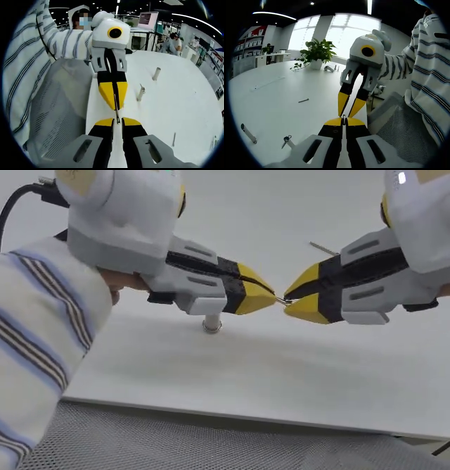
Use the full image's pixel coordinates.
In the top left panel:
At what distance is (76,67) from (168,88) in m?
0.417

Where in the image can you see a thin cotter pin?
(116,111)

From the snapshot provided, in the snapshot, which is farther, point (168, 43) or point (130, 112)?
point (168, 43)

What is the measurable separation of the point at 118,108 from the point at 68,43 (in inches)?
9.66

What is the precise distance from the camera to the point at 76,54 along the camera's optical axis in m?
0.208

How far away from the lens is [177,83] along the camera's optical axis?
0.988ft

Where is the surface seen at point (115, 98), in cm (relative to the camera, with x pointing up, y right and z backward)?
(-2.1, -0.1, -11.6)

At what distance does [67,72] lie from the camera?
0.231 meters

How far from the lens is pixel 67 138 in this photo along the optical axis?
14.3 centimetres

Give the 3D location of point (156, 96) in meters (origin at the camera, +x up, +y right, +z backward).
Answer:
(-0.045, 0.157, -0.256)

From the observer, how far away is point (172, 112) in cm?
20.4

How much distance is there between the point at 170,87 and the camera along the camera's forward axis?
28.5cm

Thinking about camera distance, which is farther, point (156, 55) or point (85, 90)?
point (156, 55)

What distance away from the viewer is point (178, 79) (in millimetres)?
319

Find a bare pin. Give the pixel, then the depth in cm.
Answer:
(156, 73), 28.8 cm

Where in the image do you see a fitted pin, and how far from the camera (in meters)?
[140, 92], 0.216 meters

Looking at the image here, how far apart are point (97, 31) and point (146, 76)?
0.974 feet

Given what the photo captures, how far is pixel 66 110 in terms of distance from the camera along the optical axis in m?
0.187

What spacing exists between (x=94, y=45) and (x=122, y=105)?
12.7cm

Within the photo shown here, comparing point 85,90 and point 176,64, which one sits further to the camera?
point 176,64
